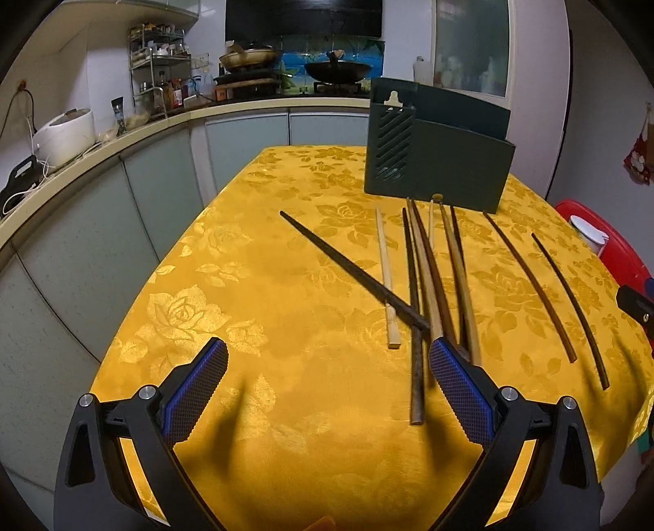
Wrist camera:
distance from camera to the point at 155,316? Roughly 16.8 centimetres from the viewpoint.
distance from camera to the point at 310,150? Roughly 51.0 centimetres from the viewpoint.
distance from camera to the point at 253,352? Roughly 15.2 centimetres from the viewpoint.
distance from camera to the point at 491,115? Roughly 25.2 centimetres from the viewpoint.
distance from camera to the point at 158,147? Roughly 66.5 centimetres from the viewpoint.
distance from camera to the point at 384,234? Roughly 25.7 centimetres from the viewpoint.
